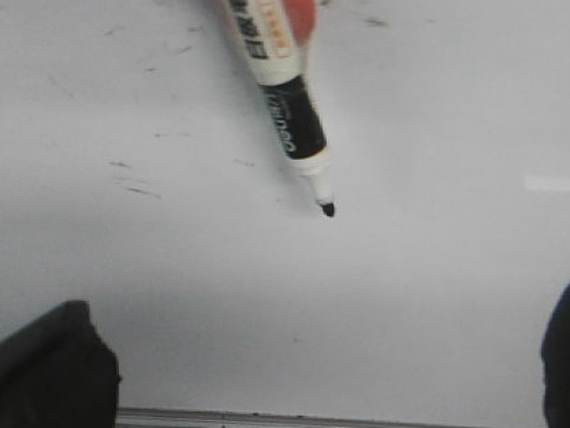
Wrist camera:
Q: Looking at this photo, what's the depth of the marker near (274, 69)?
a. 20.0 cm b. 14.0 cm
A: a
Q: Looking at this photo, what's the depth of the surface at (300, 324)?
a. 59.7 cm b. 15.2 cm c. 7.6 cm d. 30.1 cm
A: d
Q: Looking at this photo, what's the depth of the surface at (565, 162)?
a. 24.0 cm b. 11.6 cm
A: a
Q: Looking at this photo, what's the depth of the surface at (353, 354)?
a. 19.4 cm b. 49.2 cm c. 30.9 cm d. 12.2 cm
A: c
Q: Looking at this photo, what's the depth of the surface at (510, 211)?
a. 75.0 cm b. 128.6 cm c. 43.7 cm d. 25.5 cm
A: d
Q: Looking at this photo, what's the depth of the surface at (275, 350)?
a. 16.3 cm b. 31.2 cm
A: b
